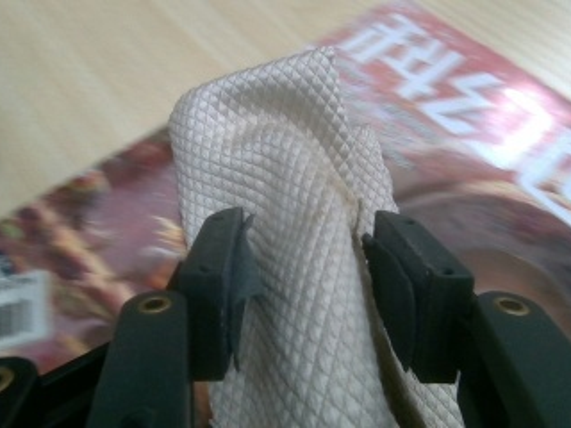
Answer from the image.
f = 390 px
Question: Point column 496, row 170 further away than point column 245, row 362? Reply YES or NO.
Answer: YES

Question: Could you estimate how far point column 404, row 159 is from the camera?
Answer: 0.139 m

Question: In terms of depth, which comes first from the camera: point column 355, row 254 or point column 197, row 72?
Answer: point column 355, row 254

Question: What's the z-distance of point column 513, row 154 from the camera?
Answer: 0.145 m

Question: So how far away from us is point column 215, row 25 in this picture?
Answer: 0.174 m

